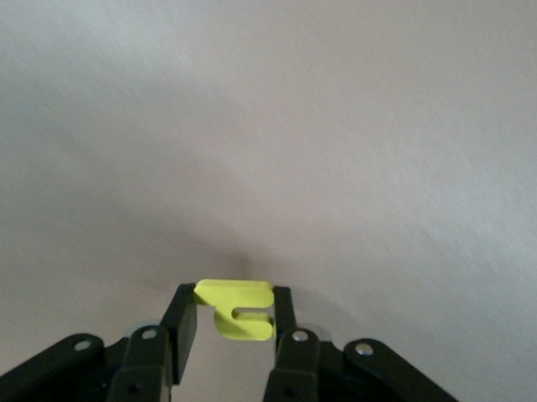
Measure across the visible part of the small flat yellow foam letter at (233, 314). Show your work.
Physical span ≈ 2.5 cm
Edge pixels: (233, 339), (235, 280)
Span in the image = √((235 - 233)² + (339 - 280)²) = 59 px
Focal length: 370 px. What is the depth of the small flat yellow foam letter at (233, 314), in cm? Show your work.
Depth = focal length × physical span / span in the image = 370 × 2.5 / 59 = 15.7 cm
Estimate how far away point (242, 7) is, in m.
0.171
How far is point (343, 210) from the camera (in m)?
0.176
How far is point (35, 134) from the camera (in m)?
0.180
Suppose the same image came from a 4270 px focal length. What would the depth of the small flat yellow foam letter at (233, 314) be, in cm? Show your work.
Depth = focal length × physical span / span in the image = 4270 × 2.5 / 59 = 180.9 cm
